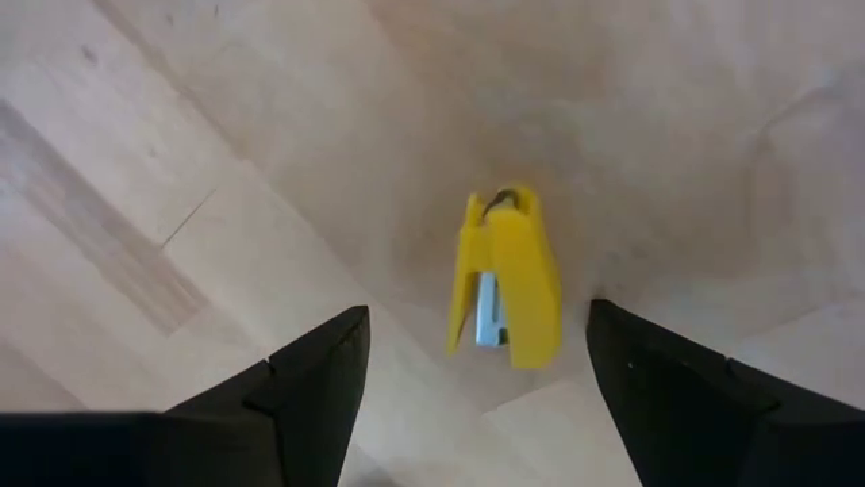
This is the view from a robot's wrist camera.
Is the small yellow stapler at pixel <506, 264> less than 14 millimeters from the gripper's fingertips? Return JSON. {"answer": false}
